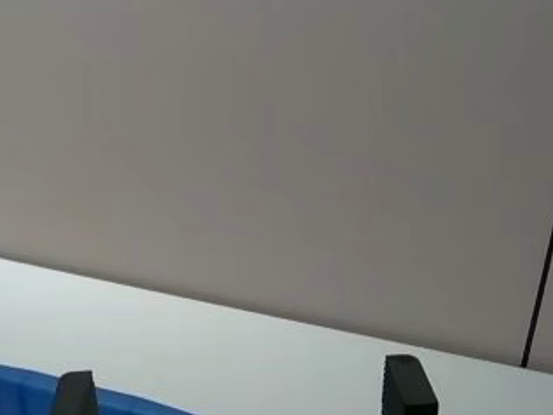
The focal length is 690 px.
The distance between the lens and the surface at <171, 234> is 0.647 meters.
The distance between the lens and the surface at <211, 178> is 0.613 meters.
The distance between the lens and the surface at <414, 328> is 0.612 meters.
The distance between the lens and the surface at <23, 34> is 0.611 meters.
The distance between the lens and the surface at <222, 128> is 0.592 meters.
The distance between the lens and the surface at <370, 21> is 0.525 meters.
